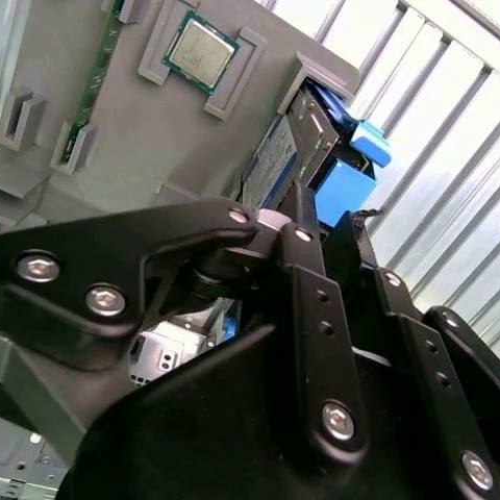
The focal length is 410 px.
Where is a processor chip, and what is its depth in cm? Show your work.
Location: (201, 52)
Endpoints: (175, 38), (226, 67)
Apparent span = √((226 - 175)² + (67 - 38)²) = 59 px
Physical span ≈ 3.6 cm
Depth = focal length × physical span / apparent span = 410 × 3.6 / 59 = 25.0 cm
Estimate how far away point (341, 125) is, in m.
0.175
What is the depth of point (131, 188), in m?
0.318
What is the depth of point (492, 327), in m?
0.422
